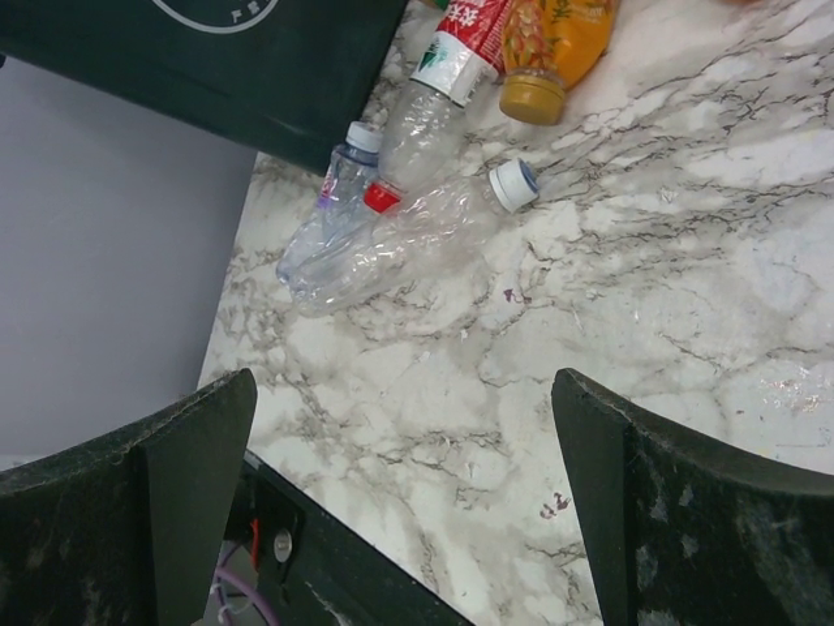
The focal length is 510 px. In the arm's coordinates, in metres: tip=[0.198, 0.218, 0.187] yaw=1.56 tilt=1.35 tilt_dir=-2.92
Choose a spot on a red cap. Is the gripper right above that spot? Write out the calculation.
Red cap: pixel (381, 196)
Spot straight below the gripper: (656, 437)
Gap right in the picture ≈ -0.165 m
Gap up in the picture ≈ 0.207 m
Picture right, in the arm's axes = (cos(yaw), sin(yaw)) = (cos(1.56), sin(1.56)) = (0.011, 1.000)
Picture up, in the arm's axes = (-sin(yaw), cos(yaw)) = (-1.000, 0.011)
Move = gap right * picture right + gap up * picture up = -0.165 * (0.011, 1.000) + 0.207 * (-1.000, 0.011) = (-0.209, -0.163) m
Target = tip + move = (0.198, 0.218) + (-0.209, -0.163) = (-0.011, 0.055) m
Distance to move = sqrt((-0.209)^2 + (-0.163)^2) = 0.265 m
Lined up (within 0.02 m)? 0.265 >= 0.02, so no
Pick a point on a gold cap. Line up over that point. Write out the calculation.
Gold cap: pixel (531, 98)
Spot straight below the gripper: (656, 437)
Gap right in the picture ≈ -0.022 m
Gap up in the picture ≈ 0.210 m
Picture right, in the arm's axes = (cos(yaw), sin(yaw)) = (cos(1.56), sin(1.56)) = (0.011, 1.000)
Picture up, in the arm's axes = (-sin(yaw), cos(yaw)) = (-1.000, 0.011)
Move = gap right * picture right + gap up * picture up = -0.022 * (0.011, 1.000) + 0.210 * (-1.000, 0.011) = (-0.210, -0.020) m
Target = tip + move = (0.198, 0.218) + (-0.210, -0.020) = (-0.012, 0.198) m
Distance to move = sqrt((-0.210)^2 + (-0.020)^2) = 0.211 m
Already lined up (within 0.02 m)? 0.211 >= 0.02, so no
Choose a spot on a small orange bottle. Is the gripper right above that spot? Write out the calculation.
Small orange bottle: pixel (554, 42)
Spot straight below the gripper: (656, 437)
Gap right in the picture ≈ 0.002 m
Gap up in the picture ≈ 0.234 m
Picture right, in the arm's axes = (cos(yaw), sin(yaw)) = (cos(1.56), sin(1.56)) = (0.011, 1.000)
Picture up, in the arm's axes = (-sin(yaw), cos(yaw)) = (-1.000, 0.011)
Move = gap right * picture right + gap up * picture up = 0.002 * (0.011, 1.000) + 0.234 * (-1.000, 0.011) = (-0.234, 0.005) m
Target = tip + move = (0.198, 0.218) + (-0.234, 0.005) = (-0.036, 0.223) m
Distance to move = sqrt((-0.234)^2 + 0.005^2) = 0.234 m
Lined up (within 0.02 m)? 0.234 >= 0.02, so no
